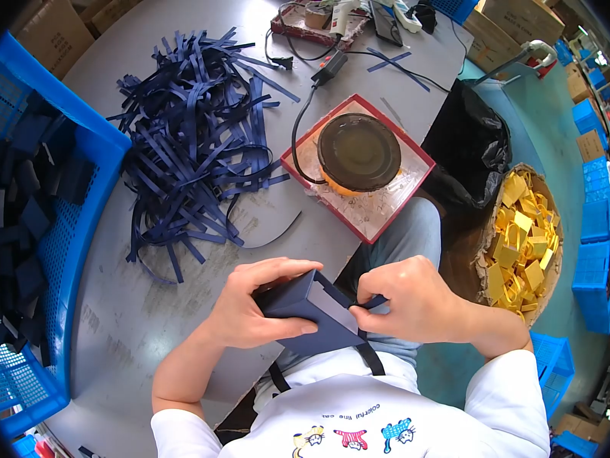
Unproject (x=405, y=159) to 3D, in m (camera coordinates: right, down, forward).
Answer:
(0.179, -0.125, 0.381)

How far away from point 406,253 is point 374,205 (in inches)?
5.60

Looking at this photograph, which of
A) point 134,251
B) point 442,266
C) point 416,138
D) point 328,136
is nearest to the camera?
point 328,136

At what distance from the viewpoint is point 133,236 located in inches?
13.11

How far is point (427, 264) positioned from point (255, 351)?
0.29 metres

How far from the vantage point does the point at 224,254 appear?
0.35 metres

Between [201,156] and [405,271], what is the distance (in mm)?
353

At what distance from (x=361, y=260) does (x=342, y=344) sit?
14.48 inches

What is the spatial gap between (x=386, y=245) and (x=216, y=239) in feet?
1.10

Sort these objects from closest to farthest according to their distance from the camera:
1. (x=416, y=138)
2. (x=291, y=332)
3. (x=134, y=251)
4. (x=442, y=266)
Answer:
(x=291, y=332) < (x=134, y=251) < (x=416, y=138) < (x=442, y=266)

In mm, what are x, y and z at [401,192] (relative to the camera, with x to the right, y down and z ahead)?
(160, -61, 369)

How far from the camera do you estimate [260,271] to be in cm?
20.1

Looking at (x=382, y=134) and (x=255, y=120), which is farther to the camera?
(x=255, y=120)

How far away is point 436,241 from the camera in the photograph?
1.434ft

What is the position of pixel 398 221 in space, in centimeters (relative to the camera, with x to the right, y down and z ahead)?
(19.3, -1.5, 46.3)

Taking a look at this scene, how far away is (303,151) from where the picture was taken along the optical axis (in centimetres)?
37.3

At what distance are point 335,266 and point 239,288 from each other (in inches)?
7.49

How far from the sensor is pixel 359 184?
0.29 meters

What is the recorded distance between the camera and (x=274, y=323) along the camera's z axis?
0.645 feet

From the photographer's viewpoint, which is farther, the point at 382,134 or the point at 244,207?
the point at 244,207

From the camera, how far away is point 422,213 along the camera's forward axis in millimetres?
438

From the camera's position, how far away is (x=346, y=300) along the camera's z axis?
0.772ft
